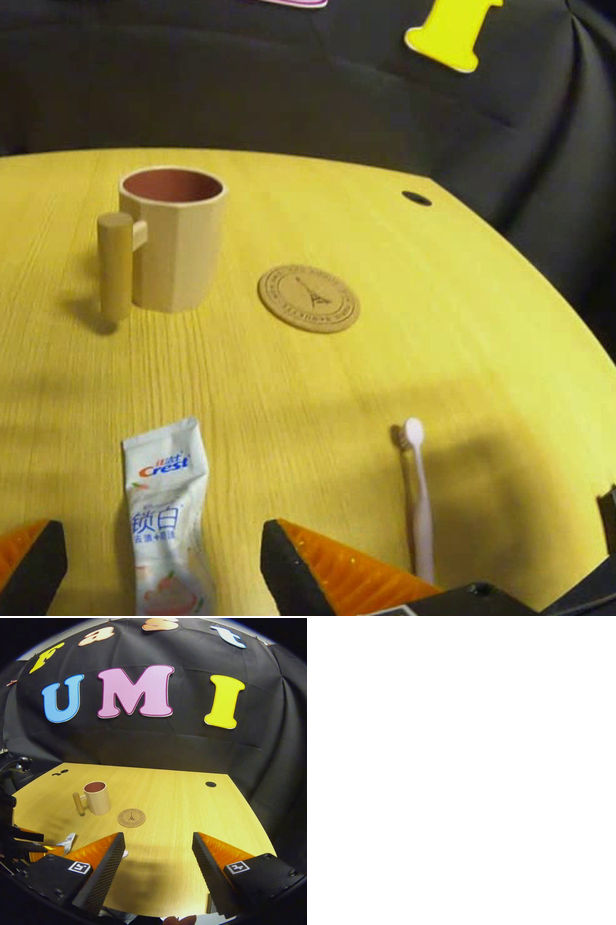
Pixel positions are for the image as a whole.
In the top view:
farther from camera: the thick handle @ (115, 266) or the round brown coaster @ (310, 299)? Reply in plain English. Looks like the round brown coaster.
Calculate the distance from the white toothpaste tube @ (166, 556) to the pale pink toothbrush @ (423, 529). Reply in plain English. roughly 158 millimeters
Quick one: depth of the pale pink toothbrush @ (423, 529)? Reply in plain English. About 207 millimeters from the camera.
